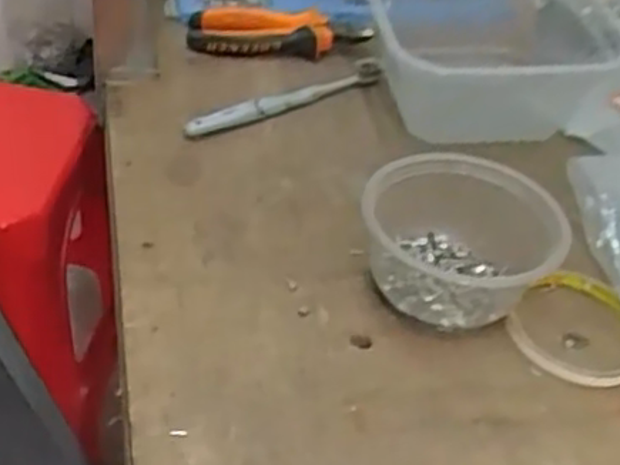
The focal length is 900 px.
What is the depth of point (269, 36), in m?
0.73
